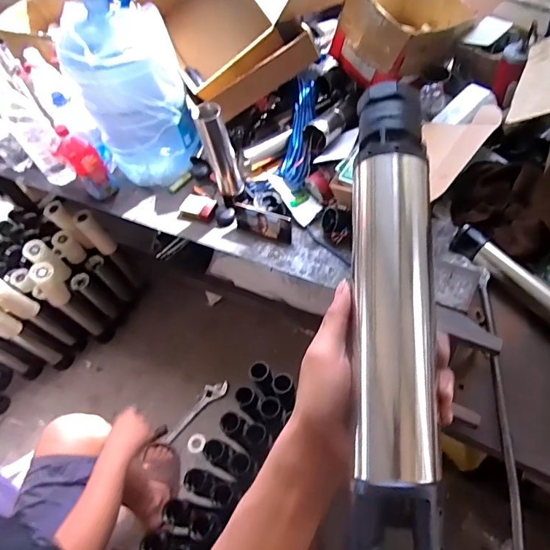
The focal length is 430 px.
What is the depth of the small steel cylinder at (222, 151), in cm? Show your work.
Endpoints: (202, 102), (235, 197)
True span ≈ 25.2 cm
Span in pixels = √((235 − 202)² + (197 − 102)²) = 101 px
Distance = focal length × true span / span in pixels = 430 × 25.2 / 101 = 107.3 cm
